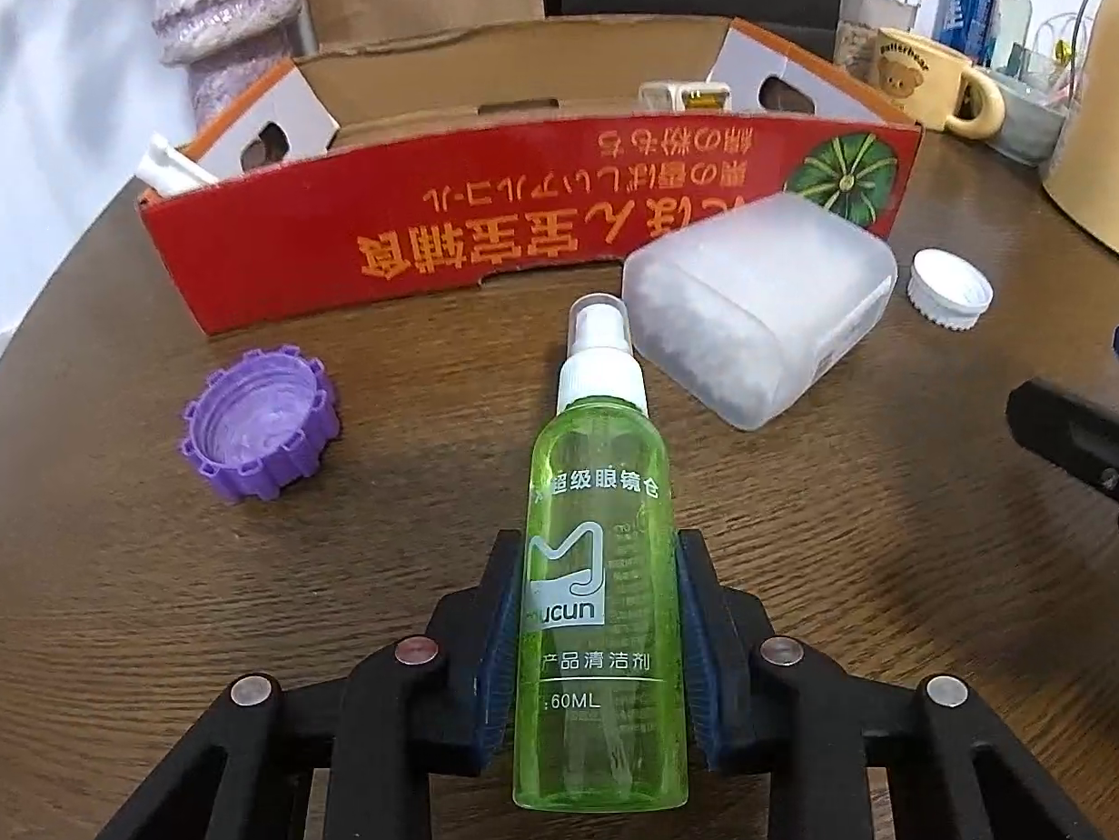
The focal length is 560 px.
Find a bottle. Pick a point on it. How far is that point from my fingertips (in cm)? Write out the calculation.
Where the fingertips would meet: pixel (596, 545), depth ≈ 13.1 cm
Bottle: pixel (599, 657), depth ≈ 8.6 cm
Forward = object depth - fingertip depth = 8.6 - 13.1 = -4.5 cm
Right of the fingertips ≈ 0.1 cm
Down from the fingertips ≈ 0.8 cm
Distance = sqrt(forward^2 + right^2 + down^2) = sqrt((-4.5)^2 + 0.1^2 + 0.8^2) = 4.6 cm
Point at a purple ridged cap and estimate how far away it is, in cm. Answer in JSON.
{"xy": [261, 424], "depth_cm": 15.2}
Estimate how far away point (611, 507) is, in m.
0.104
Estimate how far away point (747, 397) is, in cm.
15.6
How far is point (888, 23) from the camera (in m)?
0.400
